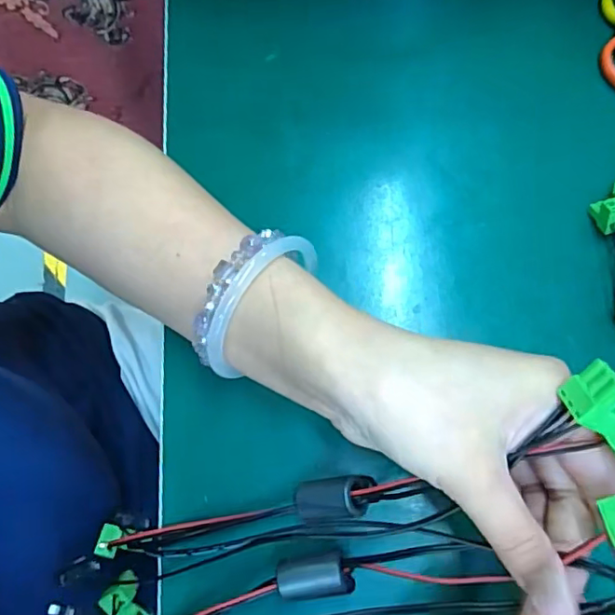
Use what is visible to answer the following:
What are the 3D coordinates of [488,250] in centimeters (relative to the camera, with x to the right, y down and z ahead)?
(9.4, -2.9, 28.6)

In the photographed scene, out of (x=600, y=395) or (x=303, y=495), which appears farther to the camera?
(x=303, y=495)

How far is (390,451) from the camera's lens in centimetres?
18.5

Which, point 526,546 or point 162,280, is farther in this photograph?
point 162,280

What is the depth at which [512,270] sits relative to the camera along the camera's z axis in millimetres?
284

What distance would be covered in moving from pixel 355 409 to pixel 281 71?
0.213 m

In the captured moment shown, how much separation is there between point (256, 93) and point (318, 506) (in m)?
0.220

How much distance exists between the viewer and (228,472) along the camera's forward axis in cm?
26.2

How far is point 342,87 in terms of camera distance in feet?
1.036

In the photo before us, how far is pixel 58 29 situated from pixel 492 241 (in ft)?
1.516

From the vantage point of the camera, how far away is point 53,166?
0.248m

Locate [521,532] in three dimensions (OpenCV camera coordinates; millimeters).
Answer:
(70, 73, 178)

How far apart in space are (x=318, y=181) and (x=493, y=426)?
0.561ft

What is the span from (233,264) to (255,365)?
0.133 ft

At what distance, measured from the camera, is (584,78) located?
0.307m

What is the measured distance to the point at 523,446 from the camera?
0.187 meters

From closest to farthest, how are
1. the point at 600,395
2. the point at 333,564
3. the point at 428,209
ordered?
1. the point at 600,395
2. the point at 333,564
3. the point at 428,209

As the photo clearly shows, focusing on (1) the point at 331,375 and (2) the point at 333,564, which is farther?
(2) the point at 333,564

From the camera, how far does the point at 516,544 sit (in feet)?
0.586

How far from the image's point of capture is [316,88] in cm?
31.6

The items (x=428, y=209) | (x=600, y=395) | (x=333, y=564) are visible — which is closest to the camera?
(x=600, y=395)

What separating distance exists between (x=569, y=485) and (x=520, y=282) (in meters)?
0.115

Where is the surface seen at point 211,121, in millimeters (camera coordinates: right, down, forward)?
(-51, -101, 311)
